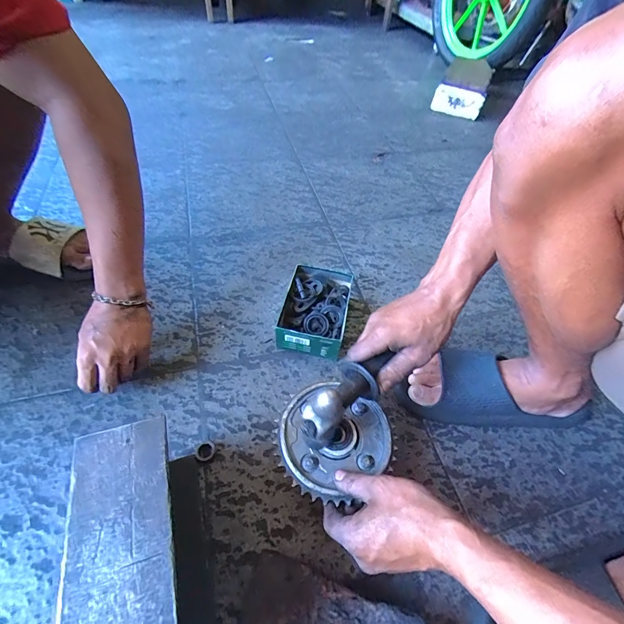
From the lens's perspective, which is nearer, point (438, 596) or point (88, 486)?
point (88, 486)

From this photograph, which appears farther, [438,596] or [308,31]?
[308,31]

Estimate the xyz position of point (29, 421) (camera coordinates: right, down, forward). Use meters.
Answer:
(-0.365, 0.142, 0.429)

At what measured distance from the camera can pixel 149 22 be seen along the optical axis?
4.994 feet

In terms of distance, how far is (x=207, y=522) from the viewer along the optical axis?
0.380 m

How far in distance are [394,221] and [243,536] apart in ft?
2.157

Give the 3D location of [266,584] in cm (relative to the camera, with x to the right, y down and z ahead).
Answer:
(-4.2, 25.5, 31.2)

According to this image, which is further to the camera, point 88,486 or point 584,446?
point 584,446

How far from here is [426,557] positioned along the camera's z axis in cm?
27.4

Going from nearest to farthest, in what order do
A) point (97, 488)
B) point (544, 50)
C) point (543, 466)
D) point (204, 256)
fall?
point (97, 488) < point (543, 466) < point (204, 256) < point (544, 50)

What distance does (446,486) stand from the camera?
42.2 centimetres

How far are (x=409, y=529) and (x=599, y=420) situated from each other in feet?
1.316

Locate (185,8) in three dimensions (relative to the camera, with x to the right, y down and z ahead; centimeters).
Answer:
(-58.3, -140.1, 153.2)

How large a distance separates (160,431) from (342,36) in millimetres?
2111

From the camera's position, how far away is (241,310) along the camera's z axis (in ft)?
1.874

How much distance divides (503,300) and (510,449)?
284 mm

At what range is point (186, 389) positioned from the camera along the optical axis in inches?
18.67

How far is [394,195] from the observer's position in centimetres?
82.9

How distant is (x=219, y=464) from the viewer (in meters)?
0.418

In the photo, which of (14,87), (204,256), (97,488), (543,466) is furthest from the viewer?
(204,256)

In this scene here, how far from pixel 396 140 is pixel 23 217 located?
3.198 feet

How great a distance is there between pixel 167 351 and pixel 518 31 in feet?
5.193

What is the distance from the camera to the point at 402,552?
28.2 centimetres
